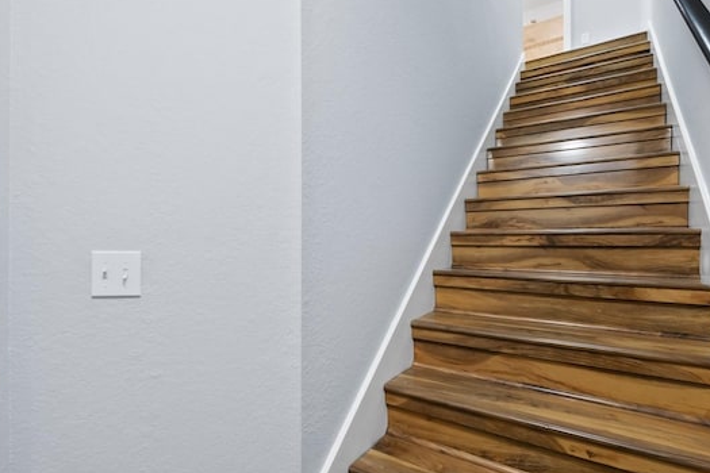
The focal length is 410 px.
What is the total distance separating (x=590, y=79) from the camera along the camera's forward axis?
301 centimetres

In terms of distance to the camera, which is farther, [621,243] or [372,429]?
[621,243]

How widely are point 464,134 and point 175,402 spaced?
2036 millimetres

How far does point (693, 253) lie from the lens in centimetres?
152

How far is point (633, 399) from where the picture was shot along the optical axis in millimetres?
1237

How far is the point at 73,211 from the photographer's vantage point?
0.82 metres

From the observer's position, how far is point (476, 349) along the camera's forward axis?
1.48 meters

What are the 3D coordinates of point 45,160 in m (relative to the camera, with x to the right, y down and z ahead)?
(-0.63, -0.15, 0.79)

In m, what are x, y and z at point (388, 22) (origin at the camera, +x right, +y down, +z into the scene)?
(0.12, -0.81, 1.56)

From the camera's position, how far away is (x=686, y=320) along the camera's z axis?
1.36 metres

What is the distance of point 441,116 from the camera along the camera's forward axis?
2068 mm

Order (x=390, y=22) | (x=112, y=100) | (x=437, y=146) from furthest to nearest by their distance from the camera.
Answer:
(x=437, y=146)
(x=390, y=22)
(x=112, y=100)

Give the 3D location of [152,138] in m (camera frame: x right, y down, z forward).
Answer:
(-0.46, -0.22, 0.91)

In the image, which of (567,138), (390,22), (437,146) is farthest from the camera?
(567,138)

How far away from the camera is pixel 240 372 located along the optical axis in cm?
100

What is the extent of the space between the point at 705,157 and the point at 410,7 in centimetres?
126

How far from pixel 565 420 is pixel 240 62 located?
1.31 meters

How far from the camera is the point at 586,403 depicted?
128cm

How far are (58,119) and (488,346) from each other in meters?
1.41

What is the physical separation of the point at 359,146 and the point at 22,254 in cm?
95

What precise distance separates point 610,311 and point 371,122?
1.07 metres

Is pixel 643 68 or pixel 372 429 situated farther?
pixel 643 68

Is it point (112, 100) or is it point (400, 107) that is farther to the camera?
point (400, 107)
